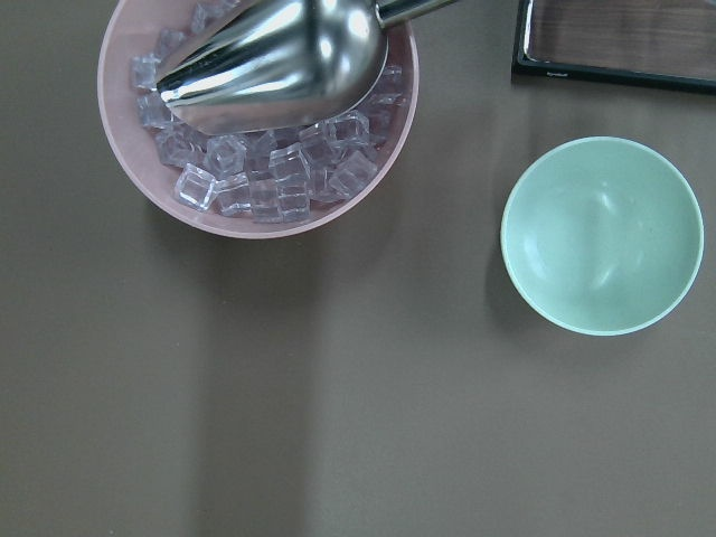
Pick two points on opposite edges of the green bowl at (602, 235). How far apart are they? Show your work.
Actual size: about 13.6 cm
Edge pixels: (602, 138), (602, 335)
Size in the image = 335 - 138 = 197 px
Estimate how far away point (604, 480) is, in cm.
40.4
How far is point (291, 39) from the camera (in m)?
0.31
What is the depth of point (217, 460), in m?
0.41
